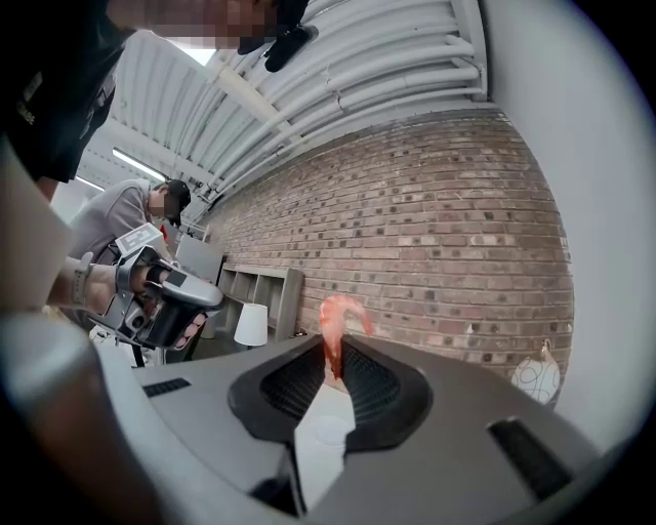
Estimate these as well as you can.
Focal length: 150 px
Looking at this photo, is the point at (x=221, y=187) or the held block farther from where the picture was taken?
held block not visible

Roughly how far is the point at (x=301, y=207) from the point at (x=455, y=249) in the actual scene in metres? Round it.
0.99

The shrimp closer than 0.2 m to the lens? Reply YES or NO.
YES

